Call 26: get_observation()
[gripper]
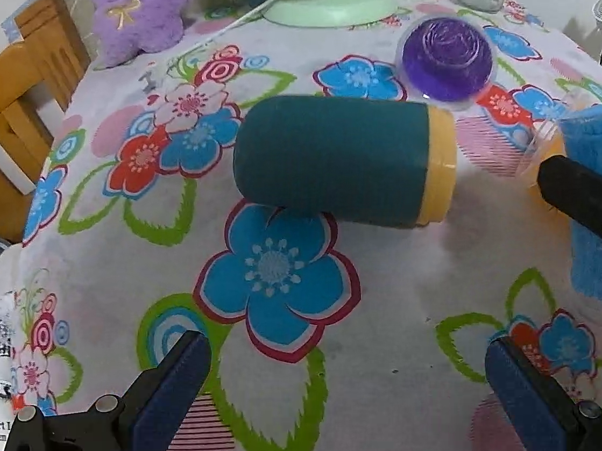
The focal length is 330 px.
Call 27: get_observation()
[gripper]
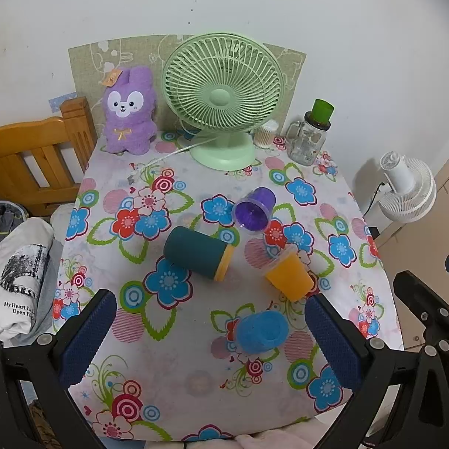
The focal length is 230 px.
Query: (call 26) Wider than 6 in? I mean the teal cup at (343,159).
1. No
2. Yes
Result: 1.
